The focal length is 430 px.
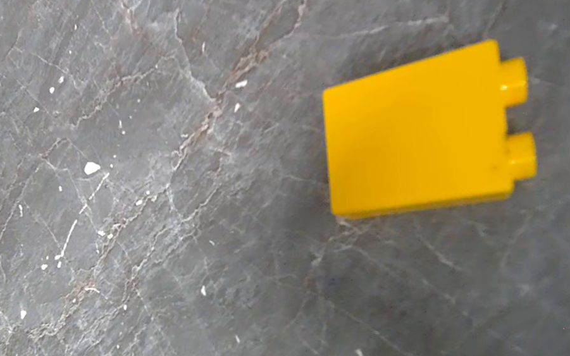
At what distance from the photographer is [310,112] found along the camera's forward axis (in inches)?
5.45

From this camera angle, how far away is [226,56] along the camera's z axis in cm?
15.4

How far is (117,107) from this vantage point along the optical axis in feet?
0.563

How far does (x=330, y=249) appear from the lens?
129 mm

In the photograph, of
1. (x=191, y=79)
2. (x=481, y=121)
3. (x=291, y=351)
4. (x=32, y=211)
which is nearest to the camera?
(x=481, y=121)

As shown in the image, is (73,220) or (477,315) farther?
(73,220)

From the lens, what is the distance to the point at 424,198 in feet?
0.352

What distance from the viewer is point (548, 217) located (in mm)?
111

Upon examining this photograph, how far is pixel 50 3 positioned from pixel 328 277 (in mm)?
178

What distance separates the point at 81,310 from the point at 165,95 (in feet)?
0.297

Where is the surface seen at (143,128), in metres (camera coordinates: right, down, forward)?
(-0.056, -0.018, 0.165)

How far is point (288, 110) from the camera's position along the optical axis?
0.141 metres

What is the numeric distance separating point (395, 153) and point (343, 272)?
0.036 meters

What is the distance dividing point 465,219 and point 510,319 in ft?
0.081

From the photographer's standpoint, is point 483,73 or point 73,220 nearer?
point 483,73

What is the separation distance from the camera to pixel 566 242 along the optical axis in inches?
4.28

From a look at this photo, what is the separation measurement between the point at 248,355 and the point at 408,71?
0.292 ft

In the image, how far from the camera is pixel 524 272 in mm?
110

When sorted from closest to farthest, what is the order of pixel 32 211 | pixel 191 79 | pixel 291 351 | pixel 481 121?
pixel 481 121
pixel 291 351
pixel 191 79
pixel 32 211

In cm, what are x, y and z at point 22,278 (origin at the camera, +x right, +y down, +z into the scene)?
(-12.7, 4.5, 18.3)

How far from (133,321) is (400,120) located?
0.376ft

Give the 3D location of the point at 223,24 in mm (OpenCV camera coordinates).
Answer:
(-23, -49, 156)

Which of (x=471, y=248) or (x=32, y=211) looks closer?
(x=471, y=248)
